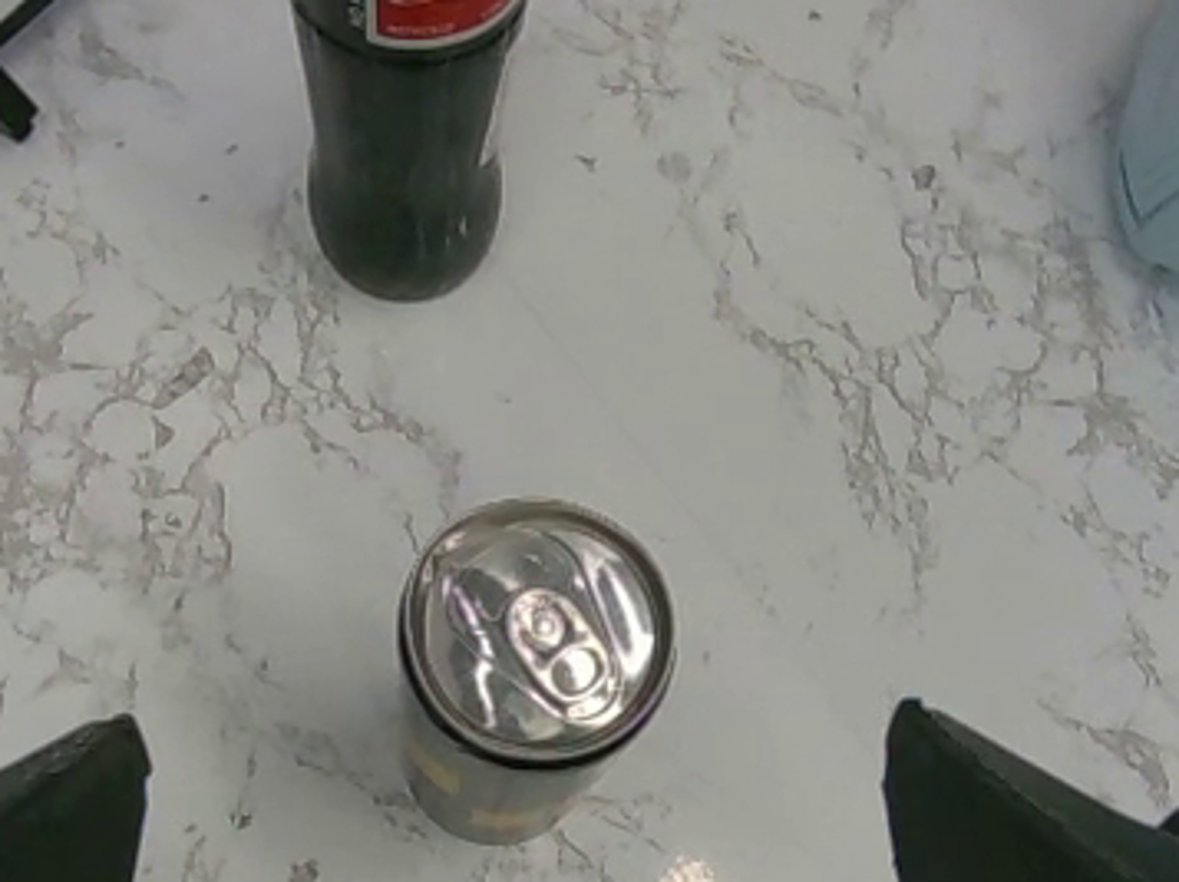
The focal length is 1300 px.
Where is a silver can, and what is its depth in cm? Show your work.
Position in the image: (539, 612)
Opposite edges: (404, 672), (672, 672)
Apparent size = 672 - 404 = 268 px
Physical size ≈ 5.3 cm
Depth = focal length · physical size / apparent size = 1300 · 5.3 / 268 = 25.7 cm
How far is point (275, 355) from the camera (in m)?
0.434
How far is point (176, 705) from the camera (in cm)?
39.1
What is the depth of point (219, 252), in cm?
44.5
